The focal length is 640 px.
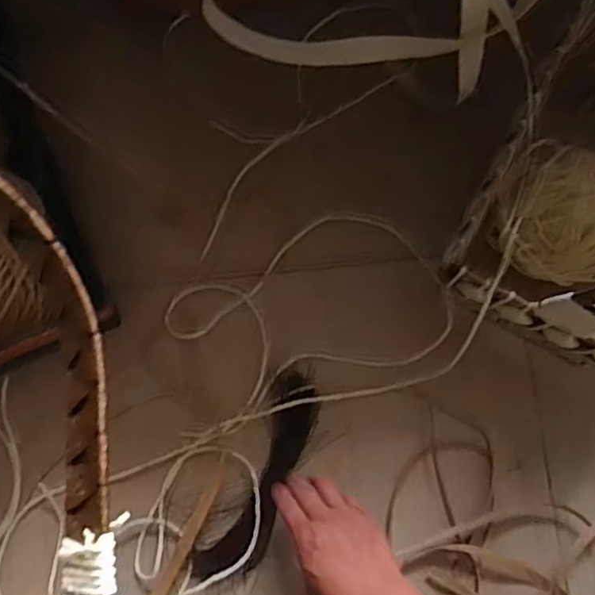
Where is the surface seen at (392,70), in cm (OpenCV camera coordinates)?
(11.5, -27.3, 79.4)

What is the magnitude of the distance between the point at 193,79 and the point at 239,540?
537mm

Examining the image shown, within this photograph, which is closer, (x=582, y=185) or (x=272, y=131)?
(x=582, y=185)

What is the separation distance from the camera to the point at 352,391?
0.696 meters

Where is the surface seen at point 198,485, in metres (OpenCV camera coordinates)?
(-0.103, 0.197, 0.652)

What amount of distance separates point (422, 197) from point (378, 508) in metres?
0.359

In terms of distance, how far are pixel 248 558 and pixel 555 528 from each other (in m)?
0.339

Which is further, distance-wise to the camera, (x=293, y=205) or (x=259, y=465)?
(x=293, y=205)

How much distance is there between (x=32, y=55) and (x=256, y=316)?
401 millimetres

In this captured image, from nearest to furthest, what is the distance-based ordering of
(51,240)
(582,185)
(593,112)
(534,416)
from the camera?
1. (51,240)
2. (582,185)
3. (534,416)
4. (593,112)

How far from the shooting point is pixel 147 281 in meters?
0.726

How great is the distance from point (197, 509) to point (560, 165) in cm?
50.3

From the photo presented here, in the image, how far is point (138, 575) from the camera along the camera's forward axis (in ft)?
2.138

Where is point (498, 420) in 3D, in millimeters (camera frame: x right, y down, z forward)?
(227, 139, 710)

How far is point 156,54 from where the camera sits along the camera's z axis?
2.572 feet

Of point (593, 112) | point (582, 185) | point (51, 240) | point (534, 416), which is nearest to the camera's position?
point (51, 240)

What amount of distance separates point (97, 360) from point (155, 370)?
1.207ft

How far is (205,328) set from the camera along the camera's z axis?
70.6 centimetres

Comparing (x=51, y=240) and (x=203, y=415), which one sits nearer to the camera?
(x=51, y=240)

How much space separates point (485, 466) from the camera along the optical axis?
68.7 centimetres

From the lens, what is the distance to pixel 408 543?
0.663 metres

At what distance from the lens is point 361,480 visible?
2.277 ft

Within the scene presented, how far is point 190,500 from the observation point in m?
0.647
